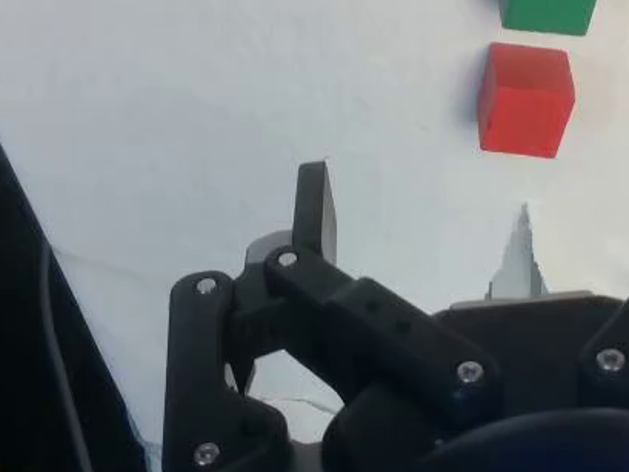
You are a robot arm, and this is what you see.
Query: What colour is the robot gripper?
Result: The gripper is mostly black.
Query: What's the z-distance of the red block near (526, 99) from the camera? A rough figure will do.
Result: 56 cm
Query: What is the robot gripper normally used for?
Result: It is normally used for grasping and moving objects.
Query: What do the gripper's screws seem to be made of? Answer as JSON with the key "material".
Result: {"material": "metal"}
